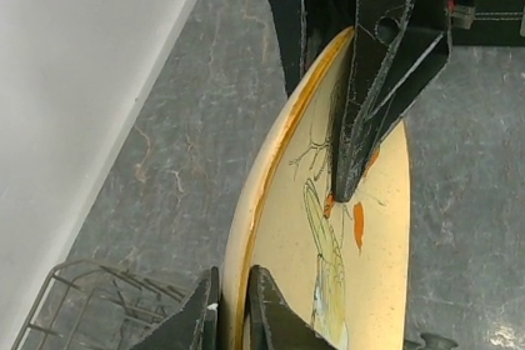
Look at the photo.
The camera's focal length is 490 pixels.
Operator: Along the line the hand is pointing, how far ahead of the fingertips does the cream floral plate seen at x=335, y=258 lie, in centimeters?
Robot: 5.0 cm or so.
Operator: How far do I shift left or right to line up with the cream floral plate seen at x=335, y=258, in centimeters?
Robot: 4.5 cm to the right or so.
